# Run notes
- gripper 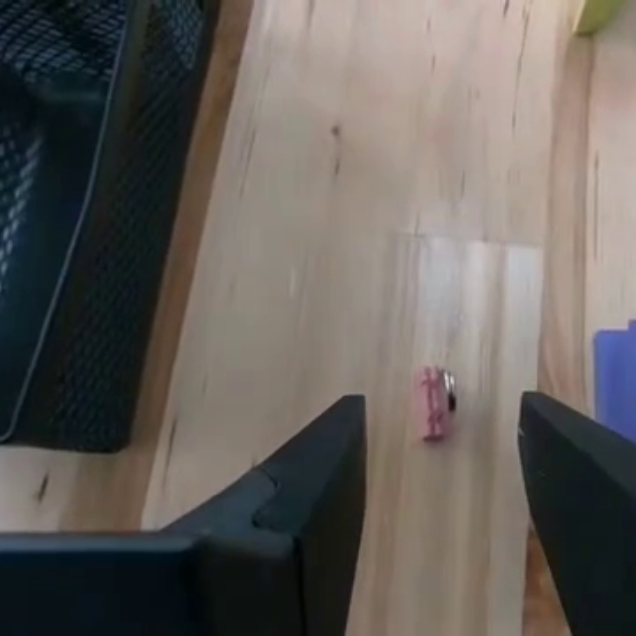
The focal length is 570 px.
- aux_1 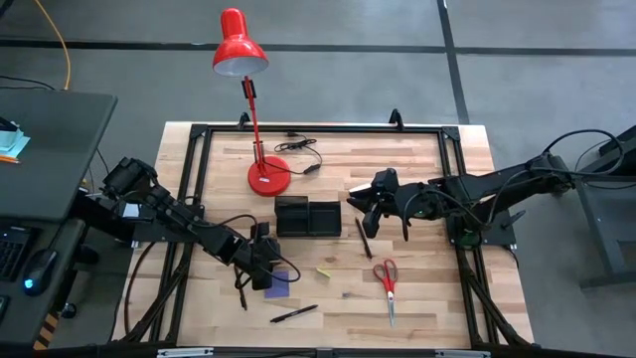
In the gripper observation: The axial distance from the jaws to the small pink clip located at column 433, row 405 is 2.3 cm.
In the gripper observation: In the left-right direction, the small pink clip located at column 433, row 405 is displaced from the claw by 0.2 cm to the left.
